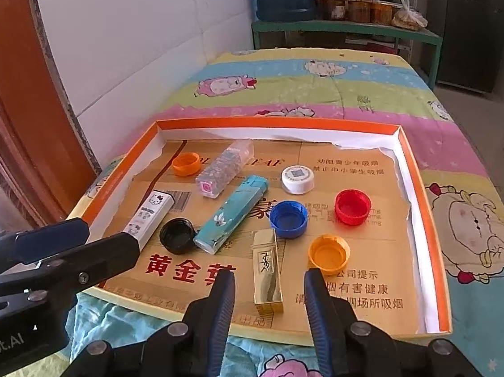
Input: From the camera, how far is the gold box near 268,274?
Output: The camera is 181 millimetres from the gold box near 268,274.
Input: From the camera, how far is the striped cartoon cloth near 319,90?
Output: The camera is 425 millimetres from the striped cartoon cloth near 319,90.
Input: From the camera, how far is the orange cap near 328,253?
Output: The camera is 203 millimetres from the orange cap near 328,253.
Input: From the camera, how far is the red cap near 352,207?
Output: The camera is 230 millimetres from the red cap near 352,207.
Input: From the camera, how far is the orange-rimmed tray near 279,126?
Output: The camera is 303 millimetres from the orange-rimmed tray near 279,126.
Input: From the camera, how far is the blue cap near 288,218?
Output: The camera is 225 millimetres from the blue cap near 288,218.
